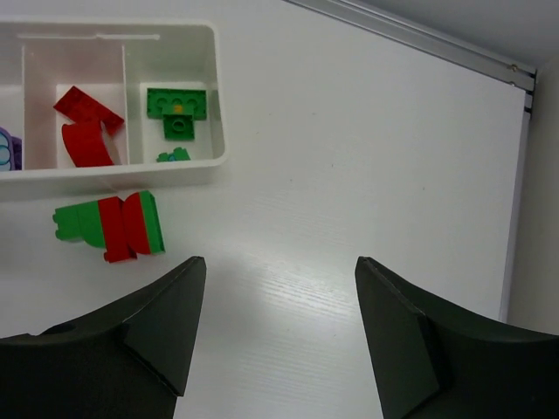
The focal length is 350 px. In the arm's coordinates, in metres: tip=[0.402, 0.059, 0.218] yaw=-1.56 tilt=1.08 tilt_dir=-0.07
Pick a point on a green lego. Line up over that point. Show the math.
Green lego: pixel (160, 98)
Spot straight below the gripper: (249, 279)
Gap right in the image ≈ -0.102 m
Gap up in the image ≈ 0.195 m
Image right, in the arm's axes = (cos(yaw), sin(yaw)) = (cos(-1.56), sin(-1.56)) = (0.011, -1.000)
Image up, in the arm's axes = (-sin(yaw), cos(yaw)) = (1.000, 0.011)
Move = gap right × image right + gap up × image up = -0.102 × (0.011, -1.000) + 0.195 × (1.000, 0.011) = (0.194, 0.104) m
Target = tip + move = (0.402, 0.059) + (0.194, 0.104) = (0.596, 0.163) m
Distance to move = √(0.194² + 0.104²) = 0.220 m
Already lined up (within 0.02 m)? 0.220 ≥ 0.02, so no
